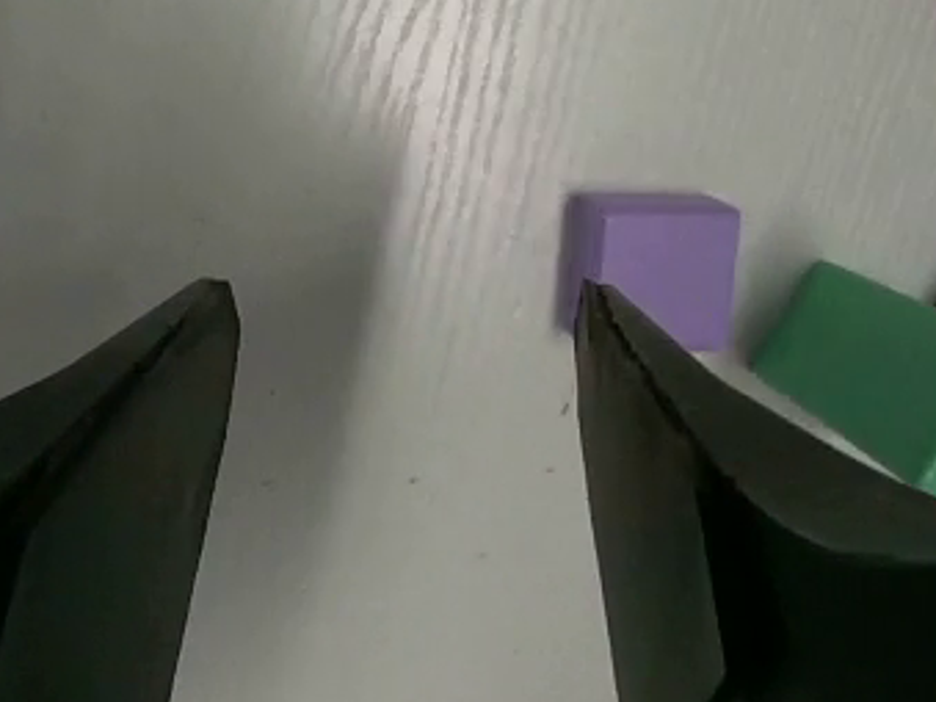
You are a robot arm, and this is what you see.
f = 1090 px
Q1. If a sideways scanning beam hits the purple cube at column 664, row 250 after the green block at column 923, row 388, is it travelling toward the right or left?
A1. Left

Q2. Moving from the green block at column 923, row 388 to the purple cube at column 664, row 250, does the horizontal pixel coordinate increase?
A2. No

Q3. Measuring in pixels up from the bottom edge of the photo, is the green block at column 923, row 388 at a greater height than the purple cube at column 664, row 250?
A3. No

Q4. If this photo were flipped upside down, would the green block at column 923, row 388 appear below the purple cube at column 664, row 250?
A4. No

